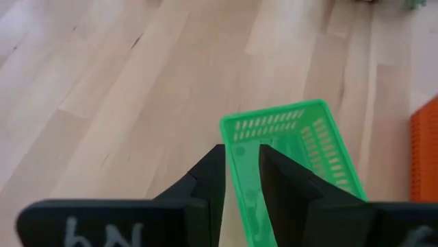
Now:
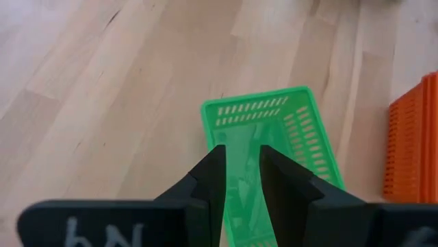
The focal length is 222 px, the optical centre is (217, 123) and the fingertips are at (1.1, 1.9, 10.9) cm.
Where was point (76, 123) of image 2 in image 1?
[103, 138]
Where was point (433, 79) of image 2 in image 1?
out of view
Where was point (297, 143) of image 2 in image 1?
[315, 156]
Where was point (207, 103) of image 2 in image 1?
[224, 119]
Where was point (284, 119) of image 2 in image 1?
[301, 132]
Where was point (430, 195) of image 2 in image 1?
out of view
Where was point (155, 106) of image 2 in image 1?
[174, 122]
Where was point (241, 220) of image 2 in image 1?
[261, 236]
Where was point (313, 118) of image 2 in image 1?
[330, 130]
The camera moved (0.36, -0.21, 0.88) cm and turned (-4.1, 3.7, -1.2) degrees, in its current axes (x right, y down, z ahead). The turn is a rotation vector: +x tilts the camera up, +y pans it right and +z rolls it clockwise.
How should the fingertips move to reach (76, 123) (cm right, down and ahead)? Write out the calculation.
Match in image 1: (103, 138)
Lens distortion: small
Without the rotation = (103, 138) rotated by (4.1, -3.7, 1.2) degrees = (84, 120)
Disparity in x = 84 - 76 = 8 px, too small to triangulate
Depth ≈ 23.1 cm
Right of the camera ≈ -14.9 cm
Down from the camera ≈ 0.0 cm
Offset = (right, down, depth) - fingertips = (-14.9, 0.0, 23.1) - (1.1, 1.9, 10.9) = (-16.0, -1.9, 12.2) cm
Between the fingers? no
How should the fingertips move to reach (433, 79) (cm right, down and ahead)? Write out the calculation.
Match in image 1: out of view, so can't triangulate
Depth ≈ 23.9 cm
Right of the camera ≈ 23.5 cm
Down from the camera ≈ -4.8 cm
Offset = (right, down, depth) - fingertips = (23.5, -4.8, 23.9) - (1.1, 1.9, 10.9) = (22.4, -6.7, 13.0) cm
Between the fingers? no
